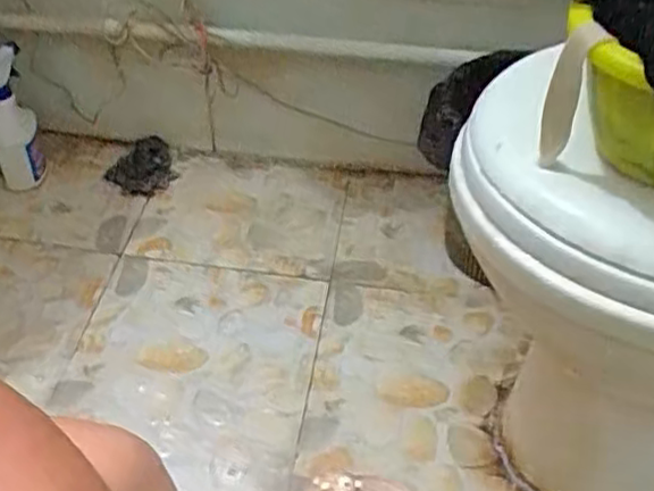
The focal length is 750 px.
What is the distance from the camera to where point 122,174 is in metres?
1.162

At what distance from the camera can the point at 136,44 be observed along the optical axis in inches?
43.22

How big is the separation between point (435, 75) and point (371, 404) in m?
0.452

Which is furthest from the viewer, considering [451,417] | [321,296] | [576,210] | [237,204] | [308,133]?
[308,133]

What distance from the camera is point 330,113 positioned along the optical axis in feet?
3.839

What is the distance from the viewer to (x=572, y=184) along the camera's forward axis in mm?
538

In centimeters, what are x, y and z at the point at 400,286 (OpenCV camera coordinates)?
(10.2, 5.8, 105.3)

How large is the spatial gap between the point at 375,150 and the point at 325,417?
1.555 ft

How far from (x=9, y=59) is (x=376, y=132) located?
1.774 ft

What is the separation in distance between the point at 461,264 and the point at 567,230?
59.2 centimetres

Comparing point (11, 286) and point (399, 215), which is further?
point (399, 215)

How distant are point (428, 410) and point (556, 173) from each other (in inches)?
17.31

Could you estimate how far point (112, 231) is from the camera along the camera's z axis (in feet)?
3.617

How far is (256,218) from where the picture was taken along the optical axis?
1.122 m

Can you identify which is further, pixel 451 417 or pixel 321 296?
pixel 321 296

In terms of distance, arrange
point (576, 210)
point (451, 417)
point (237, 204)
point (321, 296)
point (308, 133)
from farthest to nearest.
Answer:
point (308, 133) → point (237, 204) → point (321, 296) → point (451, 417) → point (576, 210)

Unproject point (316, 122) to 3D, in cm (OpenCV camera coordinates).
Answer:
(-1.8, -20.0, 121.1)

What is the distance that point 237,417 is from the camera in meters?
0.876

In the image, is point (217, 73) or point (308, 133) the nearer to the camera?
point (217, 73)

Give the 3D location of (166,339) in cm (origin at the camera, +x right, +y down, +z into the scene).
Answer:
(-20.8, 12.1, 96.1)

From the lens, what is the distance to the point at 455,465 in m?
0.846

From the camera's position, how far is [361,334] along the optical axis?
99.6 cm

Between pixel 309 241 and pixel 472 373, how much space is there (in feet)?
1.009
